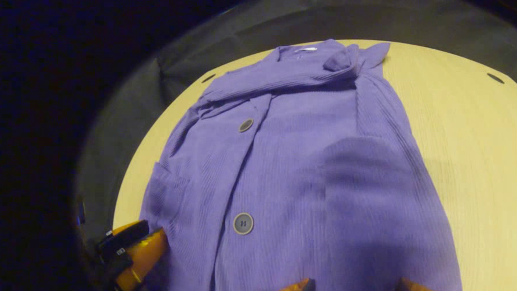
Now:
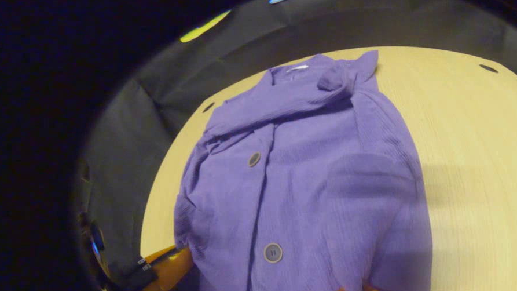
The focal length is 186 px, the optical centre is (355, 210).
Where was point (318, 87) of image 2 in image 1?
[324, 67]
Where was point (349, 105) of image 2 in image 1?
[352, 87]
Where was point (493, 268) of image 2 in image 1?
[475, 260]
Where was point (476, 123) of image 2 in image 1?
[472, 123]
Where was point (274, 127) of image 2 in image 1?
[272, 97]
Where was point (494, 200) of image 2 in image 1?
[482, 194]
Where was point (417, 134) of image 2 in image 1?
[414, 123]
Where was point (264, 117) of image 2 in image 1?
[263, 86]
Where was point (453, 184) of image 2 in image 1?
[443, 173]
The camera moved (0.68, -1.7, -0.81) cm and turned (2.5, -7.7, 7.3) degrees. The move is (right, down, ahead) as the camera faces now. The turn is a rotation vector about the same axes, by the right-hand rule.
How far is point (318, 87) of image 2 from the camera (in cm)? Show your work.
In image 1: (324, 67)
Lens distortion: too large to triangulate
Estimated depth ≈ 23.1 cm
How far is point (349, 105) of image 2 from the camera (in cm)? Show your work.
In image 1: (352, 87)
Lens distortion: too large to triangulate
Estimated depth ≈ 20.5 cm
